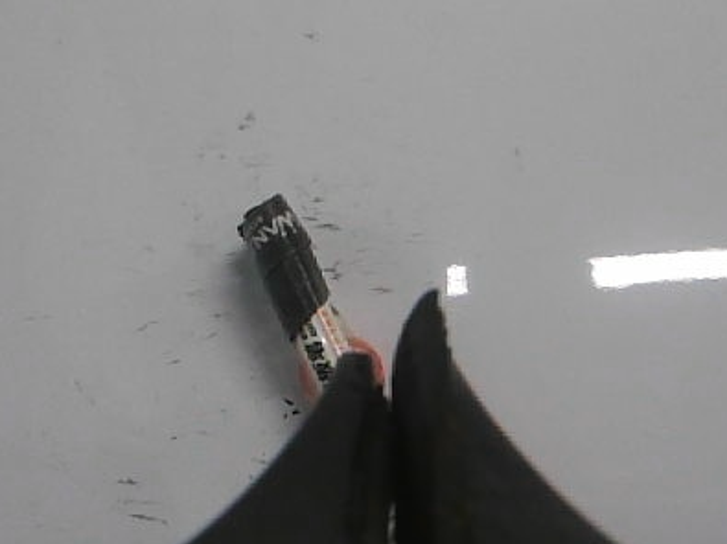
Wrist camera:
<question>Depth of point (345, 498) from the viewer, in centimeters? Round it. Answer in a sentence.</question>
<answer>Relative to the camera, point (345, 498) sits at a depth of 8 cm.</answer>
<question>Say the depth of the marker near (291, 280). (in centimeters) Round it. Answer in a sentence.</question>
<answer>The marker near (291, 280) has a depth from the camera of 31 cm.</answer>
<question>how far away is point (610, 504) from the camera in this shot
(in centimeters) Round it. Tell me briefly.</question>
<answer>Measured from the camera, point (610, 504) is 32 cm away.</answer>
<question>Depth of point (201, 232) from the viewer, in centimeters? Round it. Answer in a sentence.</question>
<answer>From where the picture was taken, point (201, 232) is about 34 cm away.</answer>
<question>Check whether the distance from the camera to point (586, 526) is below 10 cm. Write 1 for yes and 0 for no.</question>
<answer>1</answer>
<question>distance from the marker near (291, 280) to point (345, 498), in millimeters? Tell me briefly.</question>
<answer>Straight-line distance, the marker near (291, 280) to point (345, 498): 223 mm.</answer>
